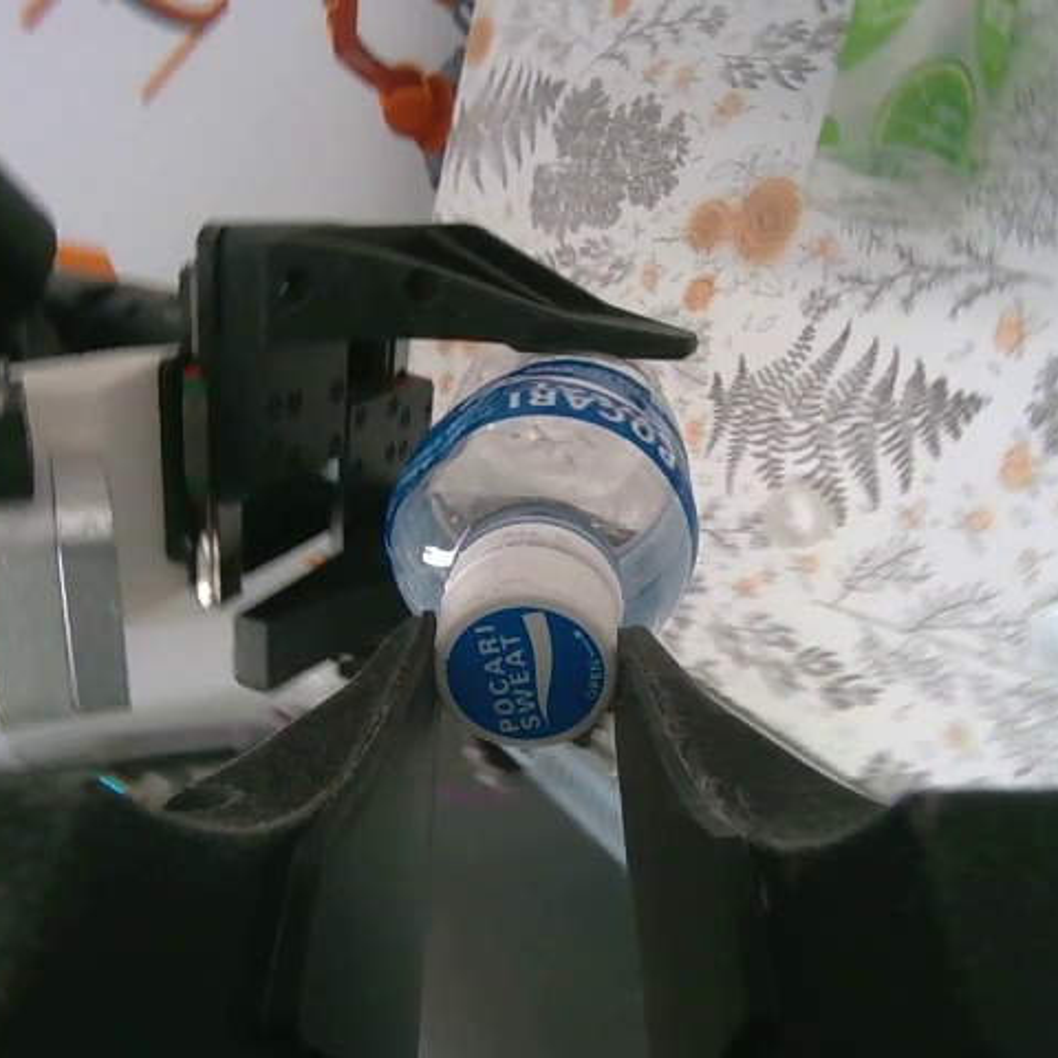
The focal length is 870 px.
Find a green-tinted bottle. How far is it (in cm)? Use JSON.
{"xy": [929, 91], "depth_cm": 34.4}
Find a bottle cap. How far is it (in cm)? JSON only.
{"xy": [521, 677], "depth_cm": 11.3}
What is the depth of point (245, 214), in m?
0.721
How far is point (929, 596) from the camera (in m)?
0.392
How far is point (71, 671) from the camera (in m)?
0.152
